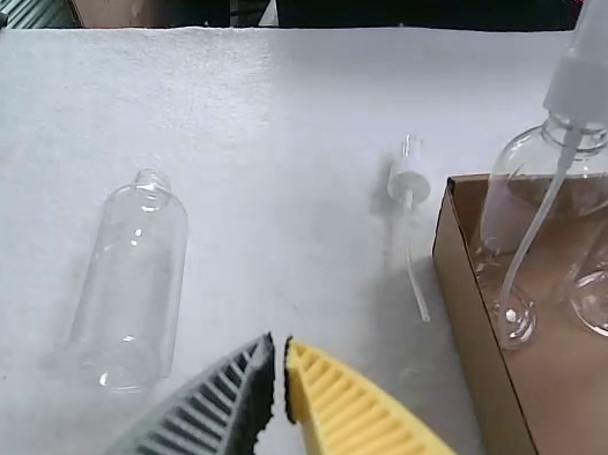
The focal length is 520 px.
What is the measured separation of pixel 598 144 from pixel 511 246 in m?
0.050

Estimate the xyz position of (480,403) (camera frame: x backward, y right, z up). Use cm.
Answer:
(-19.8, 6.8, -6.8)

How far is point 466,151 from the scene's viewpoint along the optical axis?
32.3cm

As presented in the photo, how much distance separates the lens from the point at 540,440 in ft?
0.649

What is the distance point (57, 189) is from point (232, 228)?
4.37 inches

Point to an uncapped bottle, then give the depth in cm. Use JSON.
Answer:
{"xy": [133, 280], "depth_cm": 26.0}

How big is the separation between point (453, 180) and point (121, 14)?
3.677 feet

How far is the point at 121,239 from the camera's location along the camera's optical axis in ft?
0.916

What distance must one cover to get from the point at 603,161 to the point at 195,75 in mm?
307

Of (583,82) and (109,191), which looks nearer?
(583,82)

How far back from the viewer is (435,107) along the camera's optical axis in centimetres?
35.8

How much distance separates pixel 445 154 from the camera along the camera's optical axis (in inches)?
12.70

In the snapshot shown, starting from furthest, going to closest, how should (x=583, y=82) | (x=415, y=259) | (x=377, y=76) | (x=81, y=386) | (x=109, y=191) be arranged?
(x=377, y=76) → (x=109, y=191) → (x=415, y=259) → (x=81, y=386) → (x=583, y=82)

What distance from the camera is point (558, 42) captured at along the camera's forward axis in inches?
16.28

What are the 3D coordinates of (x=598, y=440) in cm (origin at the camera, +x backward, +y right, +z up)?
(-19.7, 11.4, -8.2)

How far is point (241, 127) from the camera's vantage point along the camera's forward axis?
0.349m

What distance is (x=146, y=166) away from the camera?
32.3 centimetres

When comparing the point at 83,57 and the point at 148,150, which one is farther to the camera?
the point at 83,57
